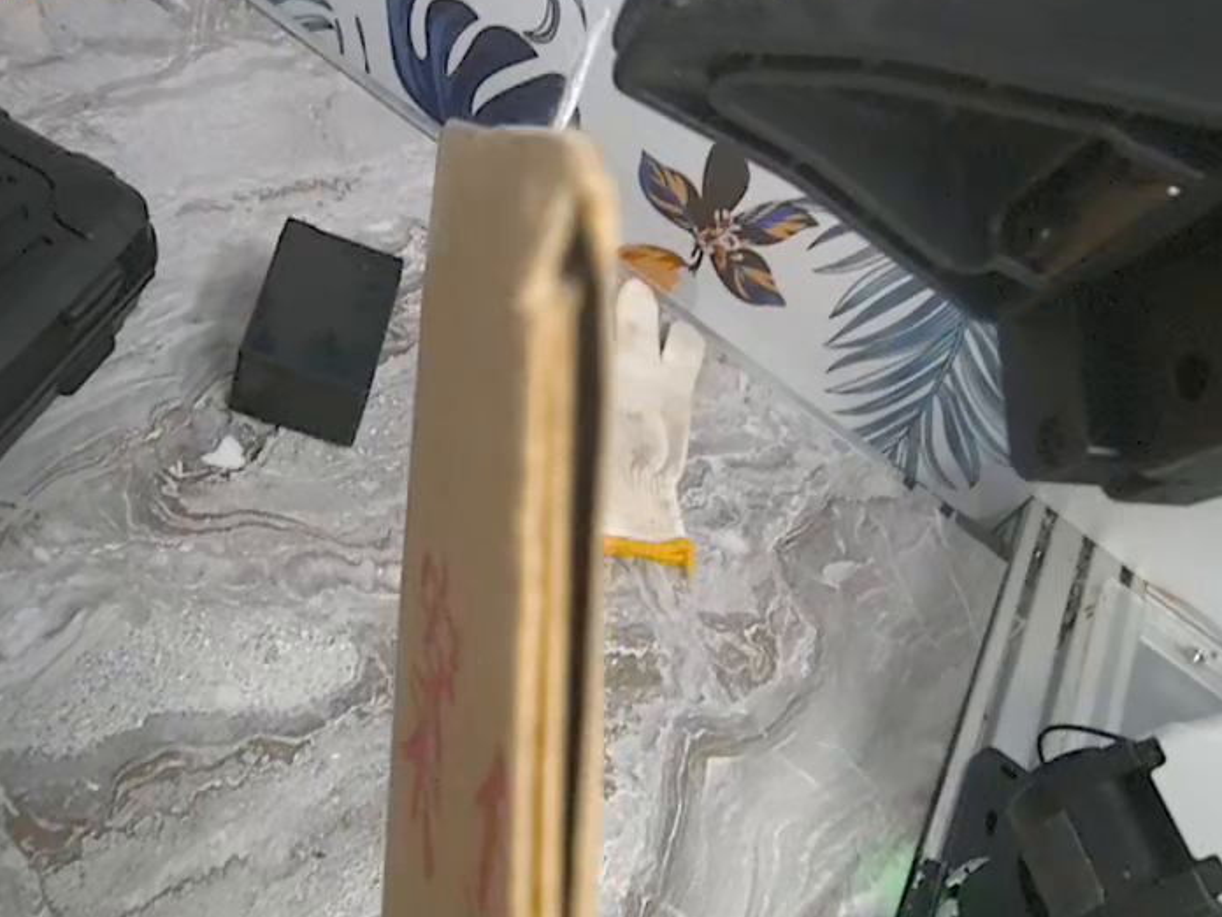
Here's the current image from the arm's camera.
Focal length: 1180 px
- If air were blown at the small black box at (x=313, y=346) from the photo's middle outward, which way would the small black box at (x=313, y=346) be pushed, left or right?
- Left.
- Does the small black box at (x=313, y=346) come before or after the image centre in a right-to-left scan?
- After.
